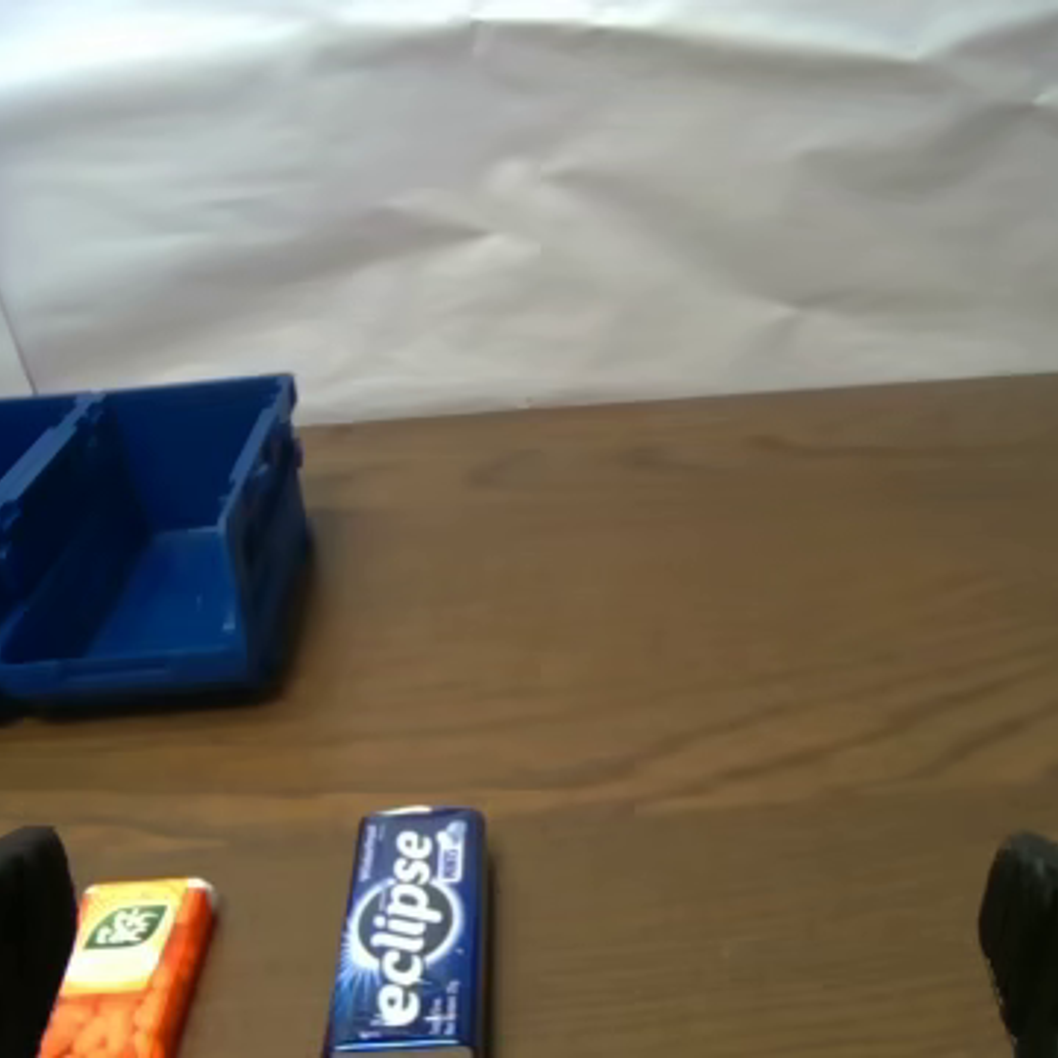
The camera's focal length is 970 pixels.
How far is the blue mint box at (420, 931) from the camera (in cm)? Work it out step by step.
Actual size ≈ 3.8 cm
Edges: (345, 931), (486, 931)
Size in the image = 486 − 345 = 141 px
Depth = focal length × actual size ÷ size in the image = 970 × 3.8 ÷ 141 = 26.1 cm
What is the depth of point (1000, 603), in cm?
41.4
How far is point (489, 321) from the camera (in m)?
0.580
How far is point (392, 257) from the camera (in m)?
0.554
